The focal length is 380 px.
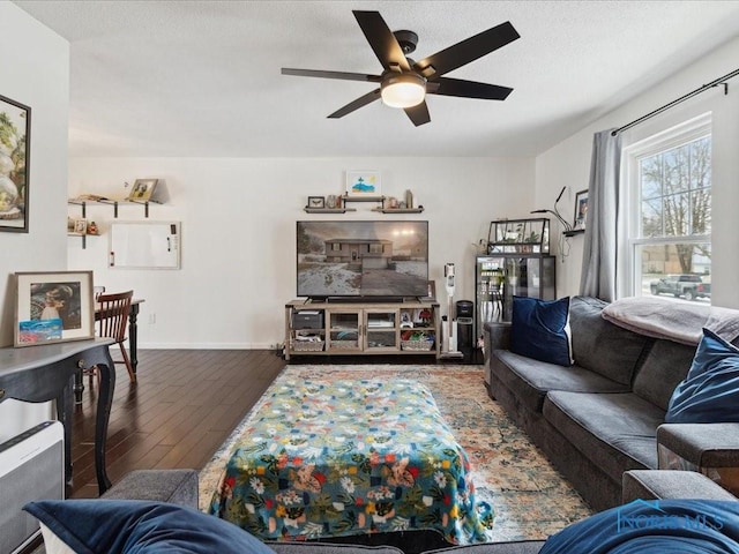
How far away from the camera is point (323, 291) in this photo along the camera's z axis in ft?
15.4

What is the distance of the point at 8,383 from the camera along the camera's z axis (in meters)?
1.45

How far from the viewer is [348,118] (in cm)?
348

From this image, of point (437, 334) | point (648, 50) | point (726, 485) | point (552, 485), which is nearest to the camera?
point (726, 485)

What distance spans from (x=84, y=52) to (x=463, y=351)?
4.38 metres

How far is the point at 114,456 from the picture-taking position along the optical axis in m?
2.28

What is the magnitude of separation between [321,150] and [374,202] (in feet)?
3.00

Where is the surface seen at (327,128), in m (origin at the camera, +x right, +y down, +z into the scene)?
(-0.42, -1.48, 3.75)

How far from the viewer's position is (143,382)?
3.58 metres

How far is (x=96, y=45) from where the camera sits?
7.59 feet

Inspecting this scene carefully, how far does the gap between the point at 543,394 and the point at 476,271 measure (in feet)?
8.60

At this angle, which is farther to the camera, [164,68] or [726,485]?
[164,68]

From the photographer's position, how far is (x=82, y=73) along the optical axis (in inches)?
105

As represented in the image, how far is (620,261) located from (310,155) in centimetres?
353

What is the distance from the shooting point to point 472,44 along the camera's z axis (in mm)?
1791

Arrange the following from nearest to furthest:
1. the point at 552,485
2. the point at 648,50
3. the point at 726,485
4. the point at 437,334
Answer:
the point at 726,485 → the point at 552,485 → the point at 648,50 → the point at 437,334

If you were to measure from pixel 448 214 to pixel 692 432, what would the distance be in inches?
154

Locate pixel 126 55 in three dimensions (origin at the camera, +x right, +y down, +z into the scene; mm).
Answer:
(-1561, -1420, 2424)

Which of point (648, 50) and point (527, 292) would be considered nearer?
point (648, 50)

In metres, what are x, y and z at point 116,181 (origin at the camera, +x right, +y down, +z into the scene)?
(-3.26, -1.22, 4.85)

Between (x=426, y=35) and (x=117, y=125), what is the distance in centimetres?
314

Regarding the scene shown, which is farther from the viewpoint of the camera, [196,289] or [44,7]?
[196,289]

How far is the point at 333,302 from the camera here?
15.0 feet
